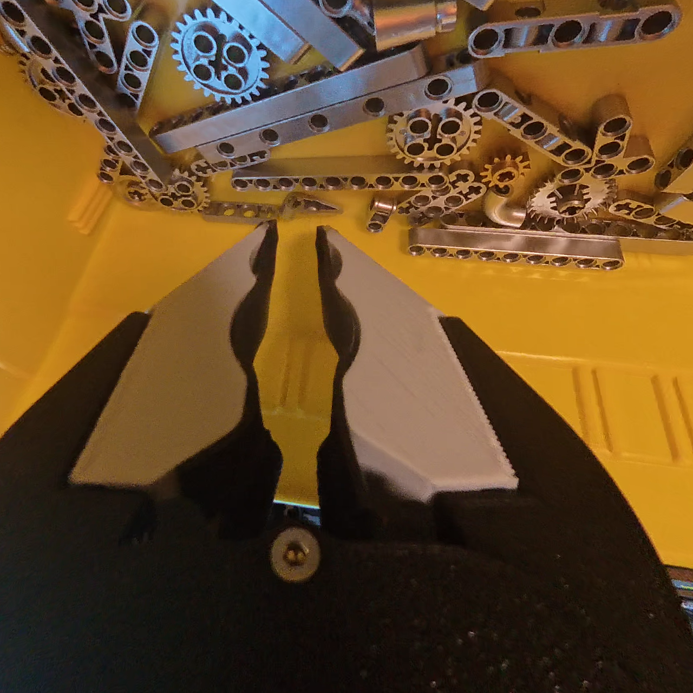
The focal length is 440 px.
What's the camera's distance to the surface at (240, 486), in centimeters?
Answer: 8
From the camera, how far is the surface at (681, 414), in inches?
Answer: 6
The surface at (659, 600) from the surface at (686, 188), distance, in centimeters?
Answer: 12
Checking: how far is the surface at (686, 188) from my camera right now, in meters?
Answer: 0.13
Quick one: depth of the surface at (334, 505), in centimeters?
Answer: 13
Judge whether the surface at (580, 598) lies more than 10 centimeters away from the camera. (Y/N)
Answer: N
